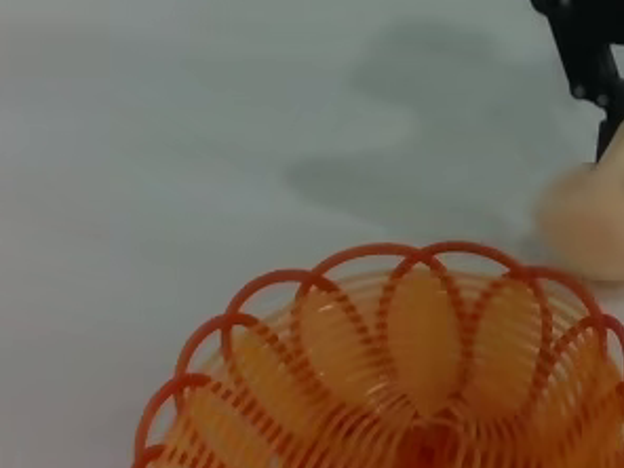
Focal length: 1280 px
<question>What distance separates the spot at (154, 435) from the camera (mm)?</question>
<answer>I'd say 366 mm.</answer>
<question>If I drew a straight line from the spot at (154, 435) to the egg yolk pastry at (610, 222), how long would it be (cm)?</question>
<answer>Around 17.6 cm, point to point.</answer>
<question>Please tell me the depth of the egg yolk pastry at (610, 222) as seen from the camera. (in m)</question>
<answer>The camera is 0.441 m from the egg yolk pastry at (610, 222).</answer>
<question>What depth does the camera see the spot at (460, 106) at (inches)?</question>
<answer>About 22.8 in.</answer>
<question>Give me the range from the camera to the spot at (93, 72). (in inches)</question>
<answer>Approximately 23.9 in.</answer>
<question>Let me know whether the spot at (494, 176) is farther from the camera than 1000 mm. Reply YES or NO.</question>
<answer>NO</answer>
